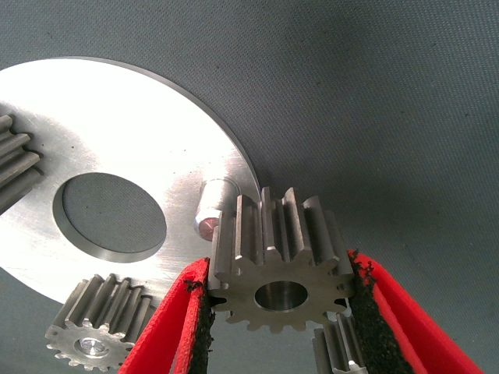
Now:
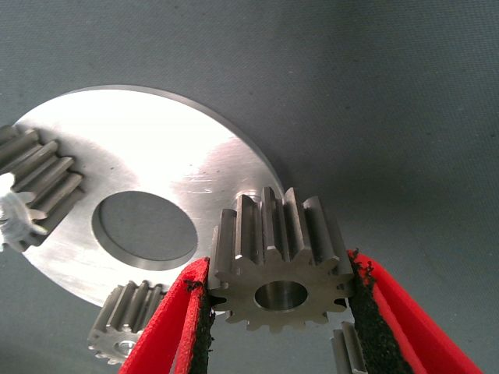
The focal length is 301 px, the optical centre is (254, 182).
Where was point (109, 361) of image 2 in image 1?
[70, 362]
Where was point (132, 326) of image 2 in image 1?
[94, 321]
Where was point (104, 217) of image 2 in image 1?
[66, 203]
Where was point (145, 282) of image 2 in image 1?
[112, 276]
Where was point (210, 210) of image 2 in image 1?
[178, 194]
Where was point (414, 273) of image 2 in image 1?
[394, 265]
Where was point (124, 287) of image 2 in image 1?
[88, 281]
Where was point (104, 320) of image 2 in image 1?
[64, 315]
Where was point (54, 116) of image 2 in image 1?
[9, 88]
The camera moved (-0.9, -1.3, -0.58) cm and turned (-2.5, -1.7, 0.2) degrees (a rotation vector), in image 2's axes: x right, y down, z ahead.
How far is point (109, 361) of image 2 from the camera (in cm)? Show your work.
Match in image 1: (70, 362)
Lens distortion: small
Without the rotation = (70, 362) rotated by (2.5, 1.7, -0.2) degrees = (87, 342)
Disparity in x = 87 - 109 = -22 px
Pixels from centre = 87 - 254 = -167 px
Depth = (focal length × move right - pixels from centre × move ahead) / disparity = (301 × (-0.9) - (-167) × (-0.58)) / (-22) = (-270.9 - 96.86) / (-22) = -367.76 / (-22) = 16.7 cm
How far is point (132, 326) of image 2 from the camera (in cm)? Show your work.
Match in image 1: (94, 321)
Lens distortion: small
Without the rotation = (94, 321) rotated by (2.5, 1.7, -0.2) degrees = (109, 304)
Disparity in x = 109 - 132 = -23 px
Pixels from centre = 109 - 254 = -145 px
Depth = (focal length × move right - pixels from centre × move ahead) / disparity = (301 × (-0.9) - (-145) × (-0.58)) / (-23) = (-270.9 - 84.1) / (-23) = -355 / (-23) = 15.4 cm
